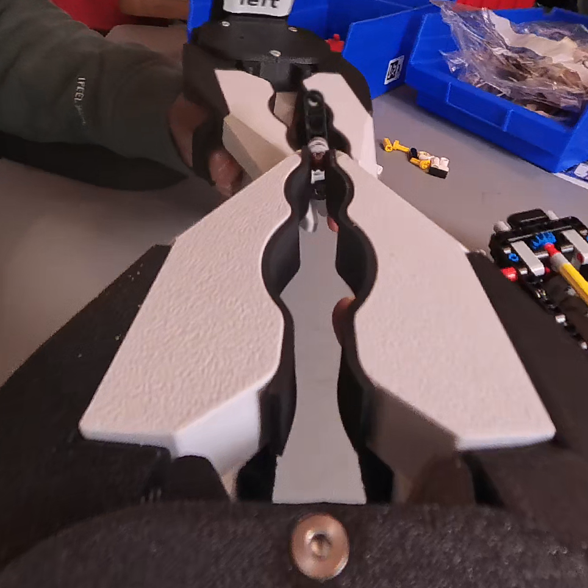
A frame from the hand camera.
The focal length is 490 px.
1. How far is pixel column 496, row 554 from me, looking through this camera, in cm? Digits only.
5.4
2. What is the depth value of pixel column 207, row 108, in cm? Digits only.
20.8
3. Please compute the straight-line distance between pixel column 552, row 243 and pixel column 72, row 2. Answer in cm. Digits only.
88.8
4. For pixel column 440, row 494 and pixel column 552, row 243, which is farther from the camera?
pixel column 552, row 243
